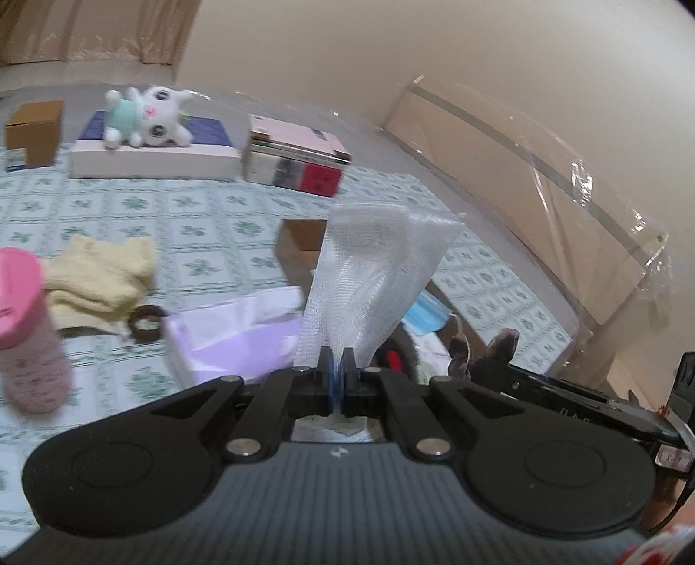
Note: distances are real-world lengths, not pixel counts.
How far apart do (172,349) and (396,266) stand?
0.24 m

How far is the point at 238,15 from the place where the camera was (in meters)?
1.00

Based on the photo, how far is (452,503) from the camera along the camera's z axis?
1.70 inches

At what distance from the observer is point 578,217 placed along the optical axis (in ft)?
3.35

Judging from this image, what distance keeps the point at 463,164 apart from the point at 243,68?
1129 mm

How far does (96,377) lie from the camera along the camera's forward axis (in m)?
0.25

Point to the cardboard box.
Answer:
[300, 248]

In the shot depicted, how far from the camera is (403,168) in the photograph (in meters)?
1.27

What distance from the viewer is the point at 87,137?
18.25 inches

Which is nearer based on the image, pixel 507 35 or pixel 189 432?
pixel 189 432

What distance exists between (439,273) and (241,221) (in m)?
0.44

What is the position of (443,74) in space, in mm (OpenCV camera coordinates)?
(583, -1121, 1503)

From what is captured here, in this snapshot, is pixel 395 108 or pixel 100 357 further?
pixel 395 108

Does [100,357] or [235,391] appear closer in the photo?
[235,391]

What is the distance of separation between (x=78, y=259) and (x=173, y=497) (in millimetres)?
371

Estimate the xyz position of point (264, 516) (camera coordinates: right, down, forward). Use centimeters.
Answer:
(-1.2, 3.9, 4.1)

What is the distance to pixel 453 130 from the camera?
1.46m

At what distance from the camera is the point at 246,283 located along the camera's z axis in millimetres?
450
